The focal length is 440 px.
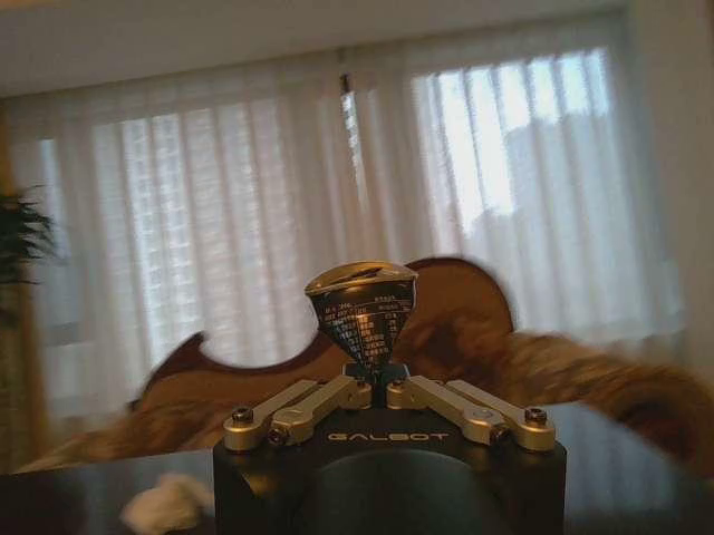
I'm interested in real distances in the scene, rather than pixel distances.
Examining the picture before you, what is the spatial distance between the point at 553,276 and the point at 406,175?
3.201 feet

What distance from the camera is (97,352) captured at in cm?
245.0

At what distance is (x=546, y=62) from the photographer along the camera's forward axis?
2.395 meters

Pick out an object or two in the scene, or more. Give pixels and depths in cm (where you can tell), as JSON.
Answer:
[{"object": "paper wad", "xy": [169, 503], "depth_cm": 41.3}, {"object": "can", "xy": [363, 307]}]

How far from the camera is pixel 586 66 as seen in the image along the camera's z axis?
7.821ft

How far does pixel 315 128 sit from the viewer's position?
8.013 feet

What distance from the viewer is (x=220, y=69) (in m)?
2.447

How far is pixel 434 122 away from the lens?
243.4cm

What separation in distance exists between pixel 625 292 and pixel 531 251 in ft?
1.810

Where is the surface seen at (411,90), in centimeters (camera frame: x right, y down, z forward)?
(32.7, -100.9, 244.5)

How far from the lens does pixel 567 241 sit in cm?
235.5

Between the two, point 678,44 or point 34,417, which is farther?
point 34,417

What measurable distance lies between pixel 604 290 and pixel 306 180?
1735 mm

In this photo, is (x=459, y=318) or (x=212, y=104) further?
(x=212, y=104)

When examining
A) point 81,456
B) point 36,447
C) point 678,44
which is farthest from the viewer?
point 36,447

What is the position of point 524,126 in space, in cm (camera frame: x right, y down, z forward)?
(94.7, -79.2, 239.3)

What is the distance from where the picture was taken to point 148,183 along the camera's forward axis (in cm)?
245.1

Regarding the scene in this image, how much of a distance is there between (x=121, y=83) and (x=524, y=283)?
2.531m
